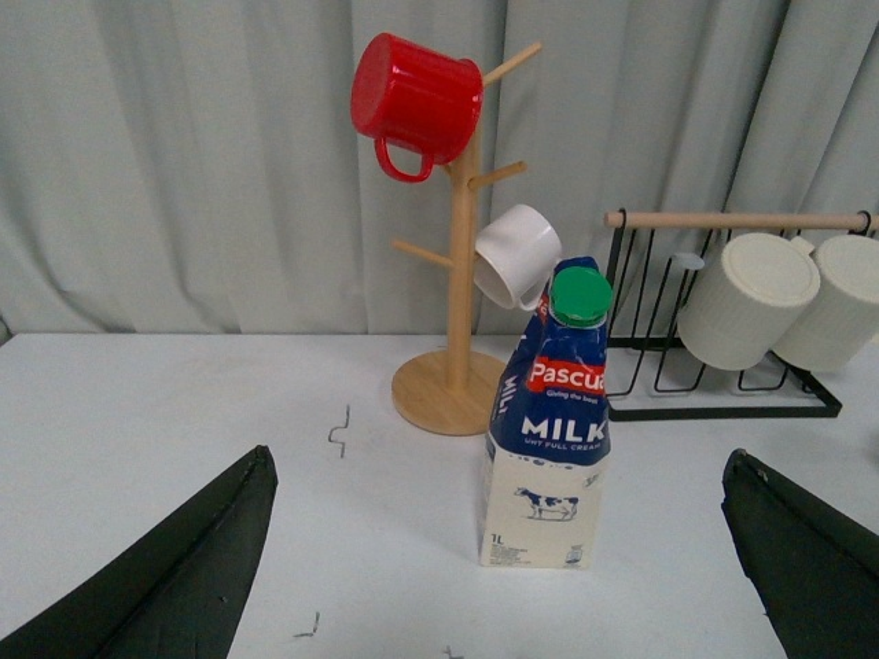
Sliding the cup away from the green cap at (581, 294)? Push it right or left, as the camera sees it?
Left.
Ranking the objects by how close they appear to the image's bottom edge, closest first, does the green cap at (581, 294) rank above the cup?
Yes.
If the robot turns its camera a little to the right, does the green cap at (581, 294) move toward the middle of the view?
Yes.
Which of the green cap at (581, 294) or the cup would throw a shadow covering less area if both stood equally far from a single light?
The green cap.
